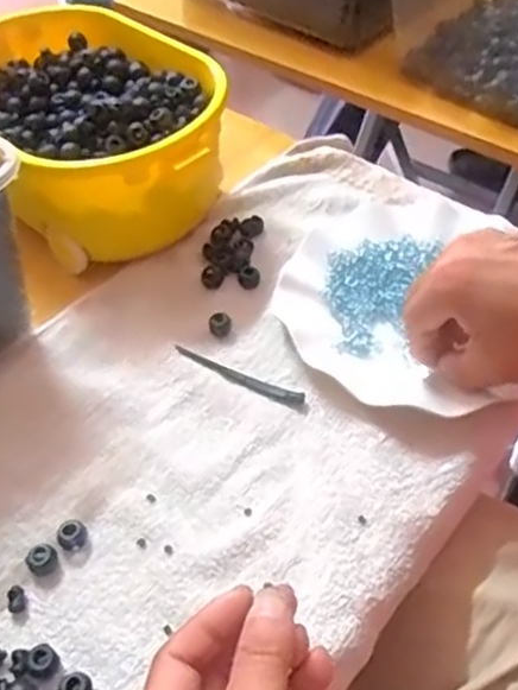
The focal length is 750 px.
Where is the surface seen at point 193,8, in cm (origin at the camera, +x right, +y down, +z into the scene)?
(-7.3, -37.2, 83.0)

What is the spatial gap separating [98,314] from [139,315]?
0.098ft

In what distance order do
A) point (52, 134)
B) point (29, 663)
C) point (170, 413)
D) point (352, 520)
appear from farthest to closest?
point (52, 134)
point (170, 413)
point (352, 520)
point (29, 663)

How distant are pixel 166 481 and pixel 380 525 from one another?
0.405ft

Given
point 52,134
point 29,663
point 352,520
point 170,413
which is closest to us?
point 29,663

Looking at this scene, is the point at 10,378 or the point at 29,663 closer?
the point at 29,663

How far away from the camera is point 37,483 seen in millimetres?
437

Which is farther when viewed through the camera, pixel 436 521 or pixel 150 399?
pixel 150 399

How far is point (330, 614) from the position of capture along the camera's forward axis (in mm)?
380

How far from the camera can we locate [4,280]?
0.456m

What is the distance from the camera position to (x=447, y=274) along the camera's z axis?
404mm

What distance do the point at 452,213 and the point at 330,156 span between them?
0.128 m

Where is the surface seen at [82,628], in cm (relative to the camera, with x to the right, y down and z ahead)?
(-9.0, 14.4, 38.3)

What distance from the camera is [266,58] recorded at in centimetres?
76.1

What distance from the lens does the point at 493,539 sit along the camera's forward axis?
453 mm

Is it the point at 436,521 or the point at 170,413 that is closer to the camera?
the point at 436,521

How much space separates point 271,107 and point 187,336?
0.958 meters

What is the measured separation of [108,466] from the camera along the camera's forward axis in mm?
442

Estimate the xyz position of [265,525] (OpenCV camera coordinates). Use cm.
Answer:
(0.4, 9.9, 41.2)

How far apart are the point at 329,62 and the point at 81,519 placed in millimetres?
519

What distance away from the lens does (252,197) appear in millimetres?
586

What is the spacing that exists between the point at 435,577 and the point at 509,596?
0.137 ft

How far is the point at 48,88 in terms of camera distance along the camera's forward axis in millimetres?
573
